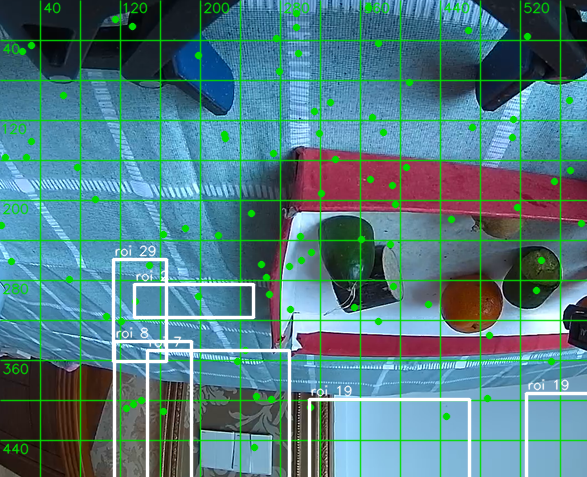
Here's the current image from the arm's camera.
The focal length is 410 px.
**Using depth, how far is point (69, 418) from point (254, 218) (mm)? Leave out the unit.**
985

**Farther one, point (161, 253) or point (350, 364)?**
point (350, 364)

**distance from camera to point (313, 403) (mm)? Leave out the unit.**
806

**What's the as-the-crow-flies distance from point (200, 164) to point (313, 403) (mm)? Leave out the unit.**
720

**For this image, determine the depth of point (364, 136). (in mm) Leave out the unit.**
171

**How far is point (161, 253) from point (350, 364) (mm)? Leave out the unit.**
272

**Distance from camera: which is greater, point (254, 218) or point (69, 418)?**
point (69, 418)

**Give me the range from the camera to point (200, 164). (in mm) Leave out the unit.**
195

